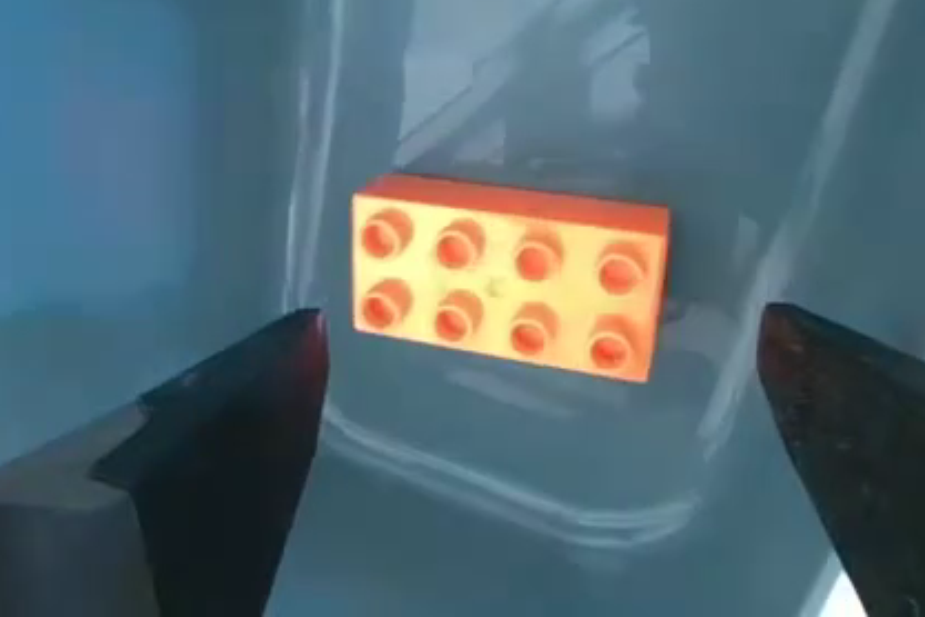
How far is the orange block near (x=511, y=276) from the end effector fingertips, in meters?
I'd put it at 0.027 m.
